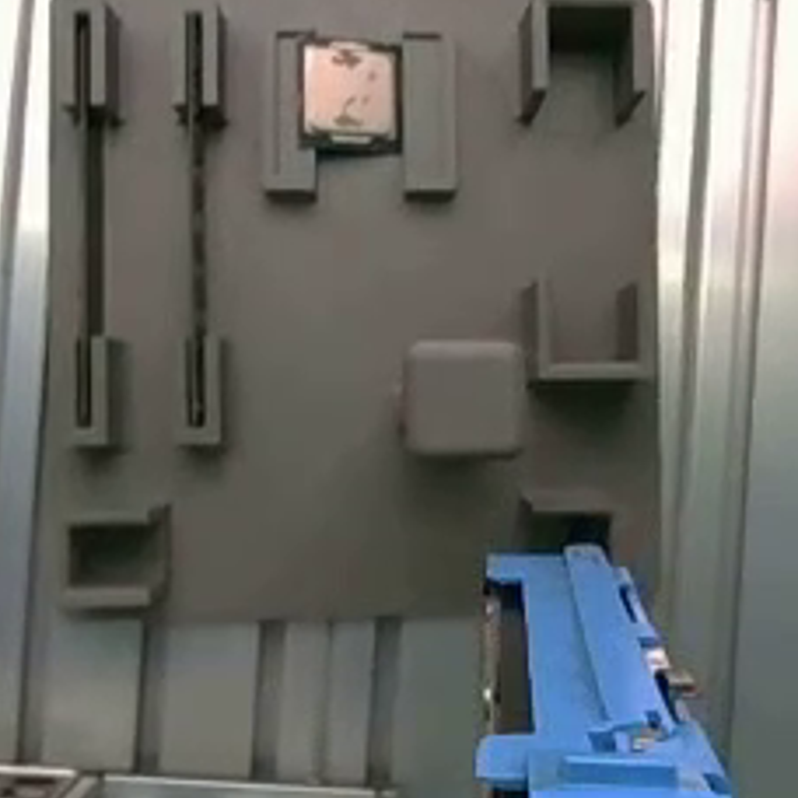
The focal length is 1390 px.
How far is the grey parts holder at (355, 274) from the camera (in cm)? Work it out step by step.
True span ≈ 20.2 cm
Opposite edges: (50, 300), (652, 300)
Apparent span = 652 − 50 = 602 px
Distance = focal length × true span / apparent span = 1390 × 20.2 / 602 = 46.6 cm
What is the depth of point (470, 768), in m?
0.48
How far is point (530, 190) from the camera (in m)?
0.48
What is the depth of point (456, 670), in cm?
48.4
